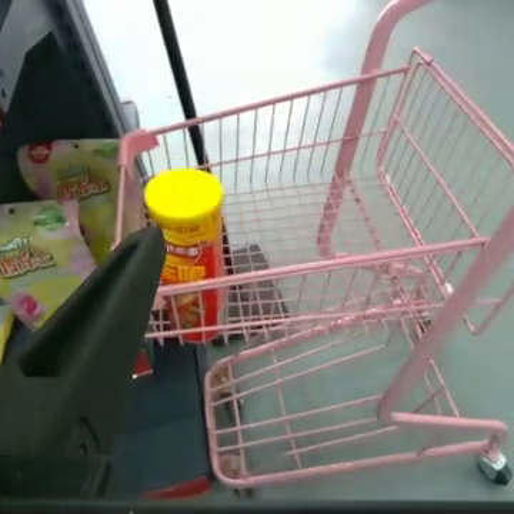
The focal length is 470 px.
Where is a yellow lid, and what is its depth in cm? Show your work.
Position in the image: (183, 193)
Edges: (144, 195), (223, 195)
Span in the image = 223 - 144 = 79 px
Physical span ≈ 6.8 cm
Distance from the camera = focal length × physical span / span in the image = 470 × 6.8 / 79 = 40.5 cm
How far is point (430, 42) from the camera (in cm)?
252.9
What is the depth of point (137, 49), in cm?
232.9
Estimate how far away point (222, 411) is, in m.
1.07
